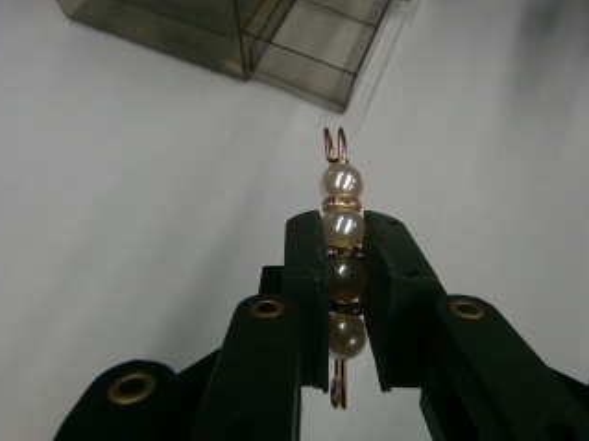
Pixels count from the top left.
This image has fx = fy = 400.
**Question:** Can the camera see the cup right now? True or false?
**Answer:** false

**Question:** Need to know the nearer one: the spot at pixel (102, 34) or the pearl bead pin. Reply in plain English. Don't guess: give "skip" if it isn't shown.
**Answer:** The pearl bead pin is nearer the lens.

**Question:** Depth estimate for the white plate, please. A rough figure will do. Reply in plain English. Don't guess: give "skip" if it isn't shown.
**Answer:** skip

